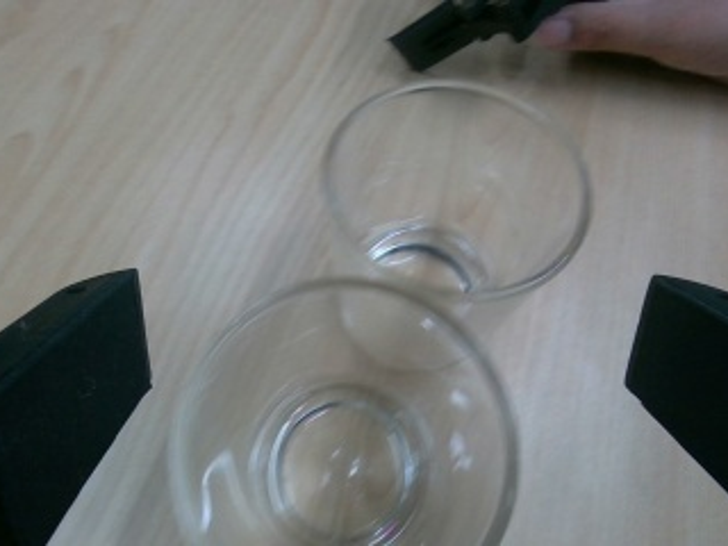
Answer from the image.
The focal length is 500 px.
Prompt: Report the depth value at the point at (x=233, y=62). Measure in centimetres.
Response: 27.2 cm

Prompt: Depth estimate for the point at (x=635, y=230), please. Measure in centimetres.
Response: 23.3 cm

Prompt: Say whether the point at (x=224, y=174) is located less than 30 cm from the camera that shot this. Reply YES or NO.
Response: YES

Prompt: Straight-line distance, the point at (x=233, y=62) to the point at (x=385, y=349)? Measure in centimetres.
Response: 18.5 cm

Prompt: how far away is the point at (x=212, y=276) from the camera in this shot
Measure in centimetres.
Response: 21.2 cm

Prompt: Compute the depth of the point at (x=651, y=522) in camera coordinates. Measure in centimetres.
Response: 17.7 cm

